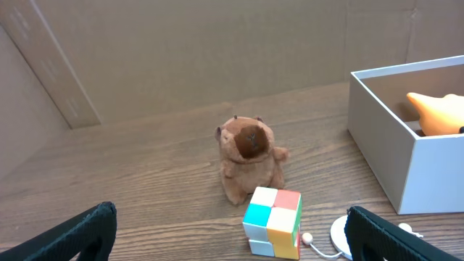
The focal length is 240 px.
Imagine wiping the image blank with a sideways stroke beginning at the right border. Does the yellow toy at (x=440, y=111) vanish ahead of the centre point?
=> yes
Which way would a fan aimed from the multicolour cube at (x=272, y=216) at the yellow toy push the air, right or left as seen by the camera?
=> right
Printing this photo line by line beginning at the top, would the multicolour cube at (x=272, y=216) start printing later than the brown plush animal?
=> yes
